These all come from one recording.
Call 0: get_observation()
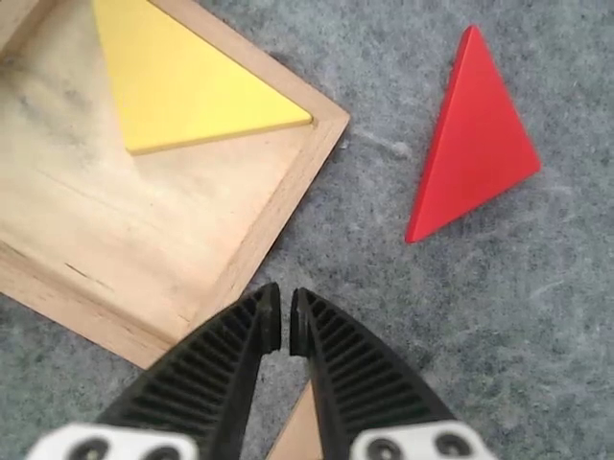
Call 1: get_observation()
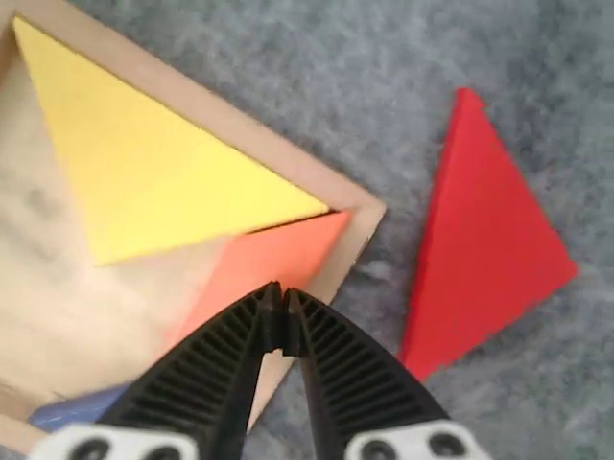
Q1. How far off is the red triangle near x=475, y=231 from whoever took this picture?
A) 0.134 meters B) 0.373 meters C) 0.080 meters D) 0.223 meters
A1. A) 0.134 meters

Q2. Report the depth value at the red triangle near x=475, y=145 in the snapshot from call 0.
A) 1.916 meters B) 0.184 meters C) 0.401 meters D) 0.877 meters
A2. B) 0.184 meters

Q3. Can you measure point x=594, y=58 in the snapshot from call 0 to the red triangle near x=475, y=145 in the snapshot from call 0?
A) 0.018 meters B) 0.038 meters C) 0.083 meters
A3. C) 0.083 meters

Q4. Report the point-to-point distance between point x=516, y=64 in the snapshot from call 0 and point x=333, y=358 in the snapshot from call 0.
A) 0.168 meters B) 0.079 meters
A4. A) 0.168 meters

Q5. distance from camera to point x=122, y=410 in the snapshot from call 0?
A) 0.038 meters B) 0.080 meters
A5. B) 0.080 meters

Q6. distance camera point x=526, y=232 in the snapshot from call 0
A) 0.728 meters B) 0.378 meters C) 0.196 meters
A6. C) 0.196 meters

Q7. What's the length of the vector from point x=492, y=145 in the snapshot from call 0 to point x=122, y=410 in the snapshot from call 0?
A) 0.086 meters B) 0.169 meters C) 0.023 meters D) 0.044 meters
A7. B) 0.169 meters

